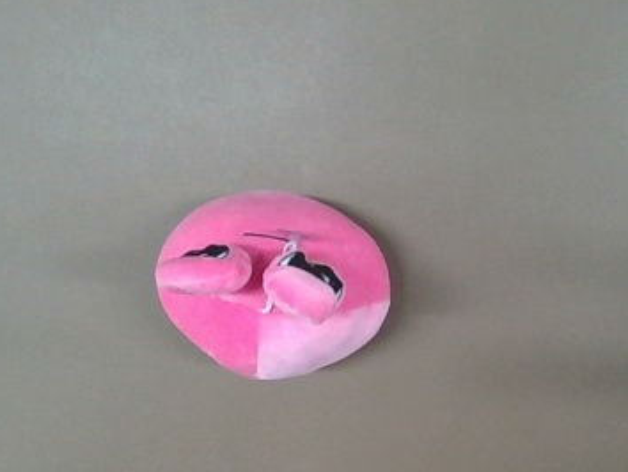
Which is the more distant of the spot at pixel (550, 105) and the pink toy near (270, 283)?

Looks like the spot at pixel (550, 105).

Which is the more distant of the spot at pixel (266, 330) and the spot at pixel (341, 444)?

Looks like the spot at pixel (341, 444).

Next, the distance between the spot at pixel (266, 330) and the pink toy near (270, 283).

They're about 0.056 metres apart.

